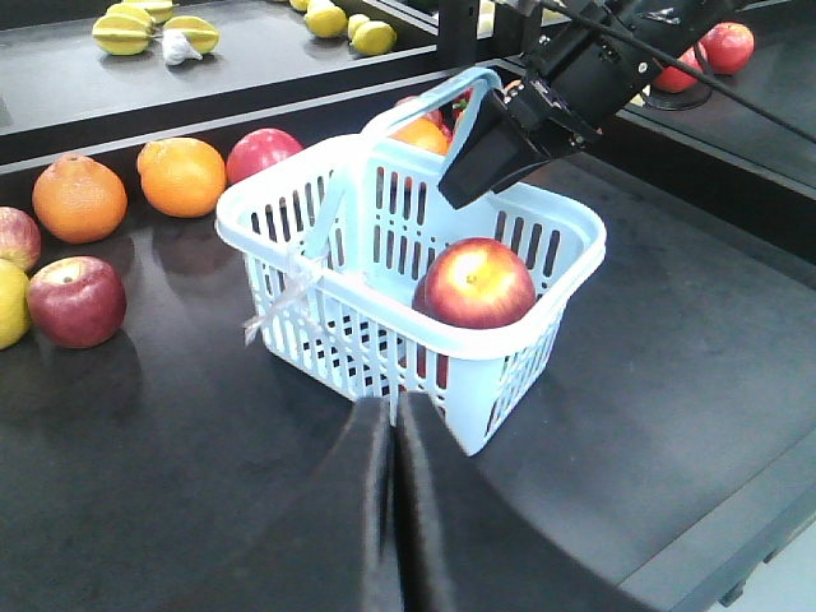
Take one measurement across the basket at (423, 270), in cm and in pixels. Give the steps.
Real size ≈ 28.6 cm
Opposite edges: (329, 139), (518, 401)
Apparent size = √((518 - 329)² + (401 - 139)²) = 323 px
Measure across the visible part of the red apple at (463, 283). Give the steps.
Real size ≈ 8.2 cm
Opposite edges: (425, 283), (532, 283)
Apparent size = 532 - 425 = 107 px
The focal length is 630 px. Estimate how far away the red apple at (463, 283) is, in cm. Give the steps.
Depth = focal length × real size / apparent size = 630 × 8.2 / 107 = 48.3 cm
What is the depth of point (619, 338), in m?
0.601
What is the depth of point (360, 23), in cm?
123.9
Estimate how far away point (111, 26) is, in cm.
116.7
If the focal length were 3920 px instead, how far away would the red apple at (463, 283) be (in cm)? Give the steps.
Depth = focal length × real size / apparent size = 3920 × 8.2 / 107 = 300.4 cm
